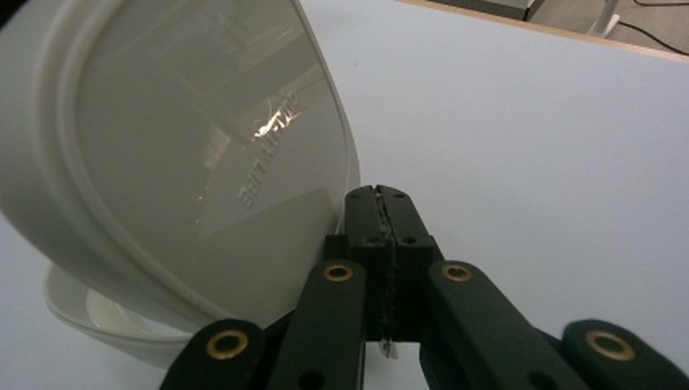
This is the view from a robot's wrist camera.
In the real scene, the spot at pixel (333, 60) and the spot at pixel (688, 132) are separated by 0.286 m, point to point.
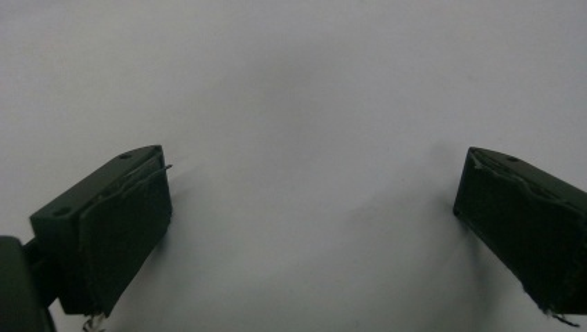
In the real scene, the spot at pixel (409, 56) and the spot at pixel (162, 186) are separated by 0.109 m, point to point.
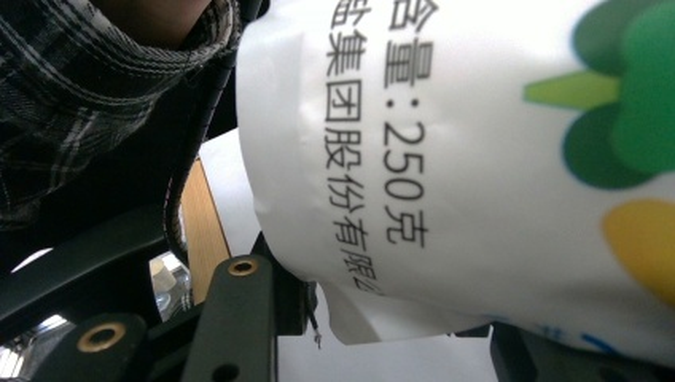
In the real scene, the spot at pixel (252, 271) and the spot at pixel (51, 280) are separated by 0.404 m, point to point.
